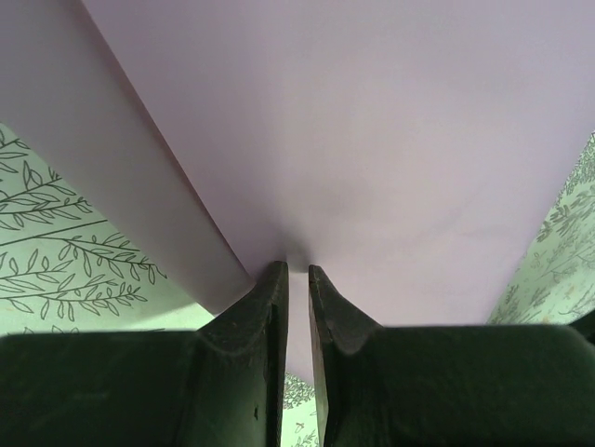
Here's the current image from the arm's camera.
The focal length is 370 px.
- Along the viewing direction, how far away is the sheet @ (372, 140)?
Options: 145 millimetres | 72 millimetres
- 145 millimetres
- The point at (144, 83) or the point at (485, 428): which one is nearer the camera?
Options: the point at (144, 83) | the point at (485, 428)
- the point at (485, 428)
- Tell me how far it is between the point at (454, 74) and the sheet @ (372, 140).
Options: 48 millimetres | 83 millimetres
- 48 millimetres
